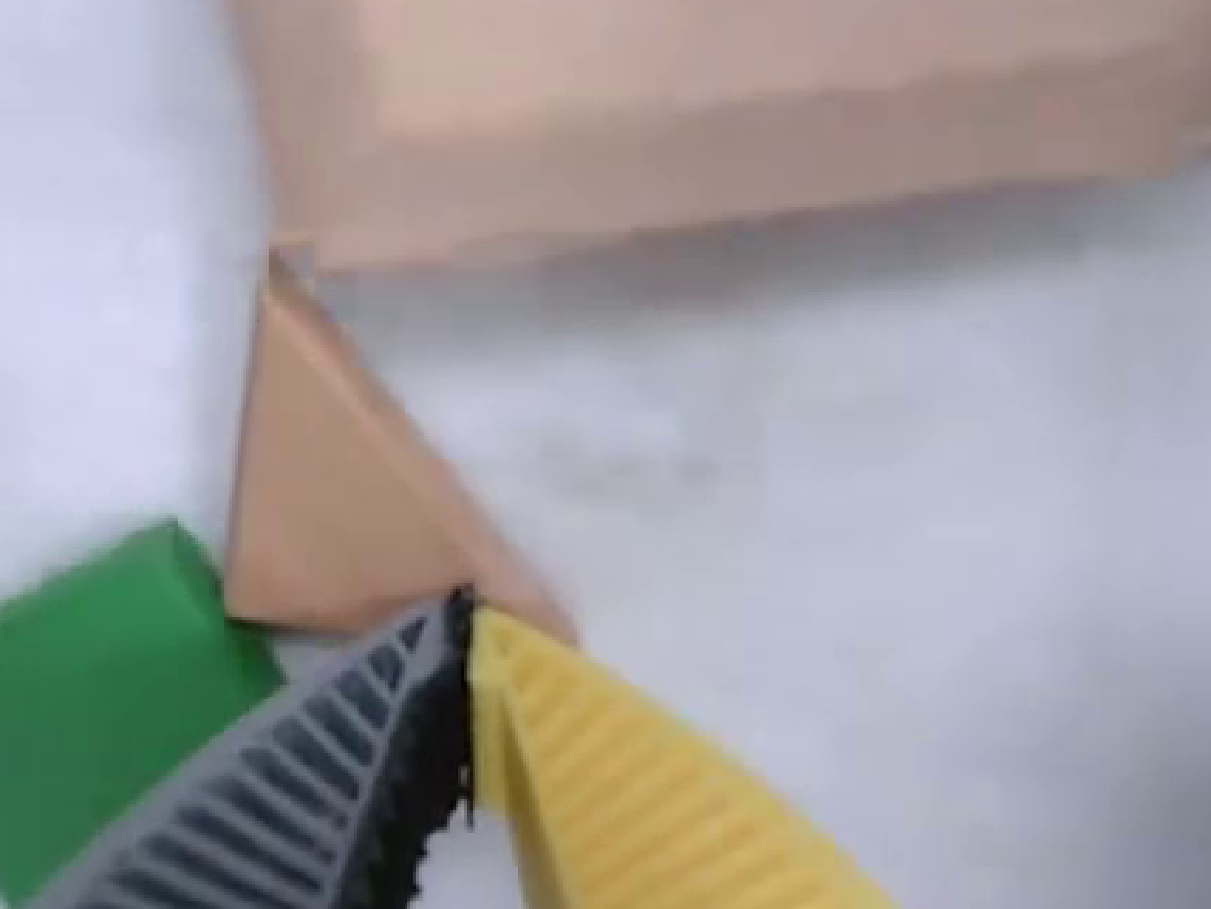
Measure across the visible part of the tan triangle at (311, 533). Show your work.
Actual size ≈ 2.4 cm
Edges: (226, 602), (425, 443)
Size in the image = √((425 − 226)² + (602 − 443)²) = 255 px
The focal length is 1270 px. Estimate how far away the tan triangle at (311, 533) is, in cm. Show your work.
Distance from the camera = focal length × actual size ÷ size in the image = 1270 × 2.4 ÷ 255 = 12.0 cm
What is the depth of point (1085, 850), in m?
0.13
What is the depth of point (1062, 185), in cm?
11.4
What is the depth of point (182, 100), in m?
0.11
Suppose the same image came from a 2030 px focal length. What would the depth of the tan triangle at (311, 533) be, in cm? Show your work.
Distance from the camera = focal length × actual size ÷ size in the image = 2030 × 2.4 ÷ 255 = 19.1 cm
